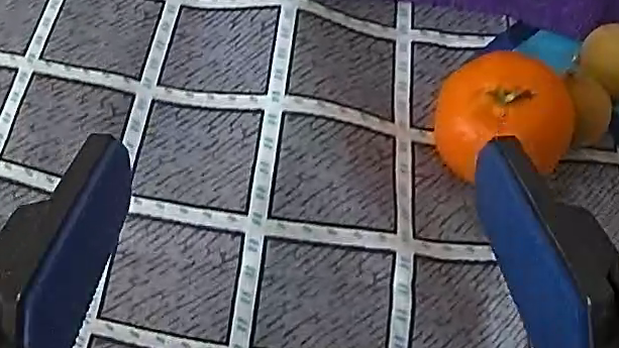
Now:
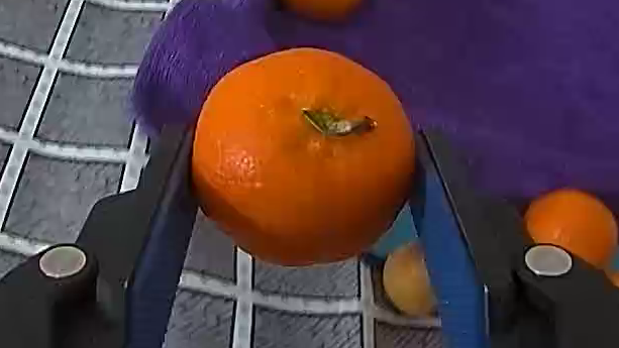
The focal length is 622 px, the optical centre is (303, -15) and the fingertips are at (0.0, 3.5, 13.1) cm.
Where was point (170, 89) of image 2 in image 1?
out of view
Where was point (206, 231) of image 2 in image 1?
[365, 68]
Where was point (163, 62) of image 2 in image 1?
out of view
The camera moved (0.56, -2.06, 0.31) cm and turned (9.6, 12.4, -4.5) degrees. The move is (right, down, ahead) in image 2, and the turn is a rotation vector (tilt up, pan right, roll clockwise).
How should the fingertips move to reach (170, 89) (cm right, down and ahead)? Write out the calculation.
Match in image 1: out of view, so can't triangulate
Depth ≈ 20.7 cm
Right of the camera ≈ -4.6 cm
Down from the camera ≈ 3.5 cm
Offset = (right, down, depth) - fingertips = (-4.6, 3.5, 20.7) - (0.0, 3.5, 13.1) = (-4.6, 0.0, 7.6) cm
If I closed now, would that point be between the fingertips? no
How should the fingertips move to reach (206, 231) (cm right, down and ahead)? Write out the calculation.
Match in image 1: (365, 68)
Lens distortion: too large to triangulate
Depth ≈ 19.2 cm
Right of the camera ≈ -3.2 cm
Down from the camera ≈ 8.1 cm
Offset = (right, down, depth) - fingertips = (-3.2, 8.1, 19.2) - (0.0, 3.5, 13.1) = (-3.2, 4.6, 6.1) cm
If I closed now, would that point be between the fingertips? no
